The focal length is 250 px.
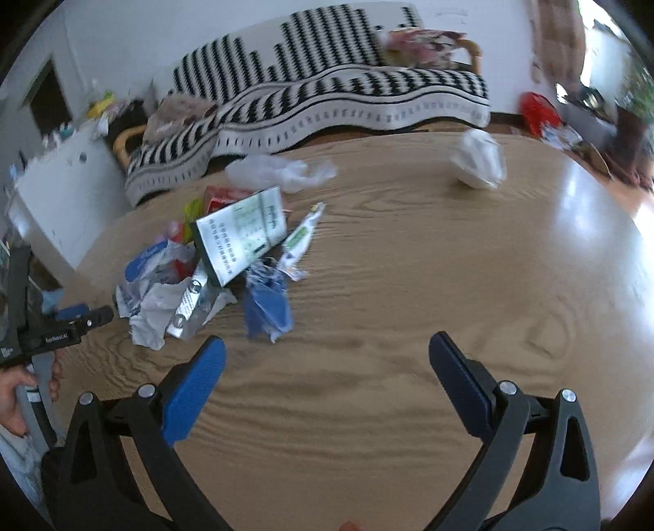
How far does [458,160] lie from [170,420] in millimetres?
298

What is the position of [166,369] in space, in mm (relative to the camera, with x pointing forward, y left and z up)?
(187, 153, -96)

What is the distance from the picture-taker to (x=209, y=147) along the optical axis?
80.0cm

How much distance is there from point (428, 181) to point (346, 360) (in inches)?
9.19

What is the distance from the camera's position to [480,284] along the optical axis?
18.0cm

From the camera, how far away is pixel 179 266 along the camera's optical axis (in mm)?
230

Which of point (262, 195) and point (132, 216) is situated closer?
point (262, 195)

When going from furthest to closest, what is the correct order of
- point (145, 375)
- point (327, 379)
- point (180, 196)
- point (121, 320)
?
point (180, 196)
point (121, 320)
point (145, 375)
point (327, 379)

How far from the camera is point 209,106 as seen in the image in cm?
89.8

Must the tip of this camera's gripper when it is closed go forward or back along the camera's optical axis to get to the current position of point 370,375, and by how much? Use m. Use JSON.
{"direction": "forward", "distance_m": 0.028}

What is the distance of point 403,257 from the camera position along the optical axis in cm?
21.6

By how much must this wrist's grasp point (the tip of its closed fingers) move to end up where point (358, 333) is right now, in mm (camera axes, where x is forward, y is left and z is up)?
(50, -21, -11)

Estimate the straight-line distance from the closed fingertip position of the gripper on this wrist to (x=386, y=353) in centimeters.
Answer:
5.7

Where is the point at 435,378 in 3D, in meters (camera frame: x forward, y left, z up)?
(0.145, -0.071, -0.073)

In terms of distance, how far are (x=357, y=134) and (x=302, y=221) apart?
726 millimetres

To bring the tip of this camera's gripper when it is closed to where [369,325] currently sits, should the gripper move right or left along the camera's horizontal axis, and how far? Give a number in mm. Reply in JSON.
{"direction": "right", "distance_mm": 29}

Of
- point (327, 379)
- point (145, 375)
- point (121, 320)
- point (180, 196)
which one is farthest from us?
point (180, 196)

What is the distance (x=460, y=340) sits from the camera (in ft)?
0.512

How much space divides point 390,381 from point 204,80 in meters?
1.596

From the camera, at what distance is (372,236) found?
24.0 centimetres

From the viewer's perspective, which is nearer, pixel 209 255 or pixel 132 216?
pixel 209 255

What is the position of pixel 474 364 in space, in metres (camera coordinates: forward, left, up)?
(0.078, -0.055, -0.036)

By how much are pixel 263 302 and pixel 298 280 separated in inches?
2.34

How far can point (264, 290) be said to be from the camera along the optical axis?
17.2 centimetres

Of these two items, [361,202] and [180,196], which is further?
[180,196]

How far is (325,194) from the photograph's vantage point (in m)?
0.303

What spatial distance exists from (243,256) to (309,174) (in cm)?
15.9
